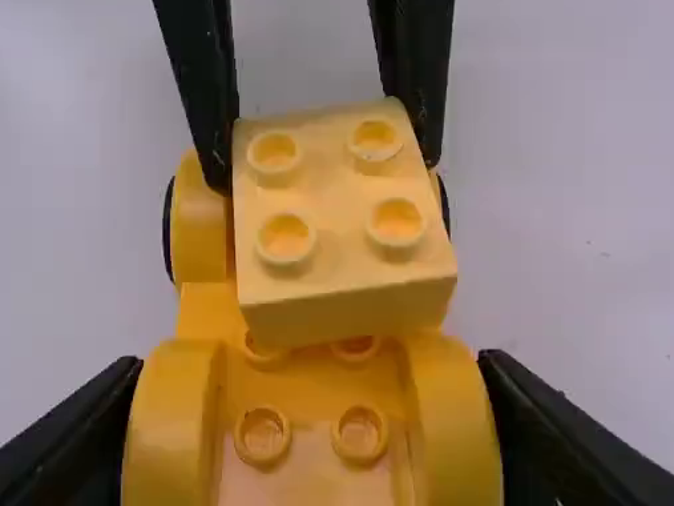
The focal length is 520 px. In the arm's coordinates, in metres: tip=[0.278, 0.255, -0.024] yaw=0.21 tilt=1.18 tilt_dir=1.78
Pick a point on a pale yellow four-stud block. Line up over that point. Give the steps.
Pale yellow four-stud block: pixel (329, 185)
Where the gripper would land: (313, 383)
Error right in the image ~ 0.002 m
Error up in the image ~ 0.021 m
Image right, in the arm's axes = (cos(yaw), sin(yaw)) = (cos(0.21), sin(0.21)) = (0.978, 0.208)
Image up, in the arm's axes = (-sin(yaw), cos(yaw)) = (-0.208, 0.978)
Move = error right * image right + error up * image up = 0.002 * (0.978, 0.208) + 0.021 * (-0.208, 0.978) = (-0.002, 0.021) m
Goal = tip + move = (0.278, 0.255) + (-0.002, 0.021) = (0.276, 0.276) m
Distance to move = sqrt((-0.002)**2 + 0.021**2) = 0.021 m
Lined up to begin with (within 0.02 m)? 0.021 >= 0.02, so no
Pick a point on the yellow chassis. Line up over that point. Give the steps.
Yellow chassis: pixel (311, 406)
Where the gripper would land: (313, 383)
Error right in the image ~ 0.000 m
Error up in the image ~ -0.006 m
Image right, in the arm's axes = (cos(yaw), sin(yaw)) = (cos(0.21), sin(0.21)) = (0.978, 0.208)
Image up, in the arm's axes = (-sin(yaw), cos(yaw)) = (-0.208, 0.978)
Move = error right * image right + error up * image up = 0.000 * (0.978, 0.208) + (-0.006) * (-0.208, 0.978) = (0.001, -0.006) m
Goal = tip + move = (0.278, 0.255) + (0.001, -0.006) = (0.279, 0.249) m
Distance to move = sqrt(0.001**2 + (-0.006)**2) = 0.006 m
Lined up to begin with (within 0.02 m)? 0.006 < 0.02, so yes
